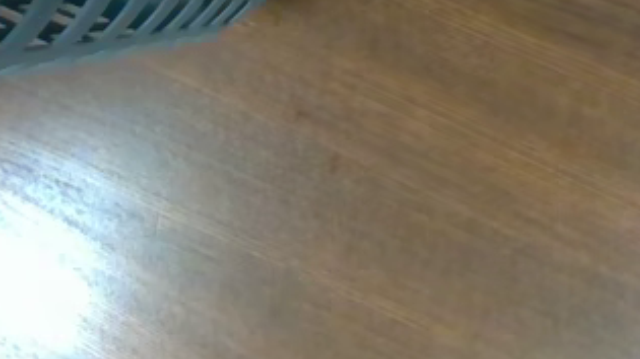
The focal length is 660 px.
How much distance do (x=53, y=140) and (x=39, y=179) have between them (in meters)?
0.03

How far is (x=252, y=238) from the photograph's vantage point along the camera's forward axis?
1.237ft

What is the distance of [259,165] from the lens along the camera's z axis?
36.9 centimetres

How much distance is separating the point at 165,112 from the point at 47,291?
14.1 centimetres

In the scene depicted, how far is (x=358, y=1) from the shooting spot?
0.34 meters

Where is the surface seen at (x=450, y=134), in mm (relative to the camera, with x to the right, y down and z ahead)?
(67, -23, 337)

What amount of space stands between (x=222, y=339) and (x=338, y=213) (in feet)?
0.35

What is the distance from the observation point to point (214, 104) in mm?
371

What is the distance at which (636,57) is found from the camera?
1.006 ft

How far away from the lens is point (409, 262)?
1.160 ft

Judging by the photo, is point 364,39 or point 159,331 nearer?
point 364,39

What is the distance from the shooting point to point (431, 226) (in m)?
0.35

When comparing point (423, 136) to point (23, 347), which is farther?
point (23, 347)

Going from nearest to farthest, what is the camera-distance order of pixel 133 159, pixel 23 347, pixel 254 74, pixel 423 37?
pixel 423 37
pixel 254 74
pixel 133 159
pixel 23 347

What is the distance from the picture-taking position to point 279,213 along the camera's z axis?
1.215 feet

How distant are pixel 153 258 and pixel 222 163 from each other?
0.244ft

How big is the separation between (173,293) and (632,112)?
0.893ft

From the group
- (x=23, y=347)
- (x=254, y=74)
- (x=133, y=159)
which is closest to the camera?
(x=254, y=74)

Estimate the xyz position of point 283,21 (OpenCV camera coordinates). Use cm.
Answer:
(-1.9, -8.4, 35.3)

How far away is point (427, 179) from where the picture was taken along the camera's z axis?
0.34 m

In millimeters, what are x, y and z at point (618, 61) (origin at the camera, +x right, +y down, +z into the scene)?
(144, -57, 309)
